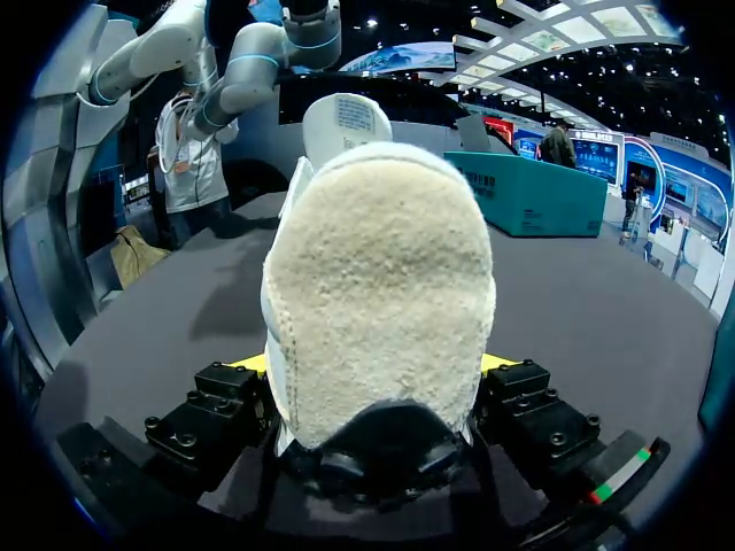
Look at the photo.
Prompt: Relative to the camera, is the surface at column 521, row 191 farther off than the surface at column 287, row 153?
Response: No.

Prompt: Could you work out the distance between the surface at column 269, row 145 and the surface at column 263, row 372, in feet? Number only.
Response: 8.9

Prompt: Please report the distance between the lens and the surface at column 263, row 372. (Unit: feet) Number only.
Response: 0.3

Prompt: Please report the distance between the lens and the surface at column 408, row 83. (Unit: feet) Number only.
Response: 7.0

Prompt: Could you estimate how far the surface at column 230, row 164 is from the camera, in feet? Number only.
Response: 7.2

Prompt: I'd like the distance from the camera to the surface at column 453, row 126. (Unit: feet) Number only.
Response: 7.6

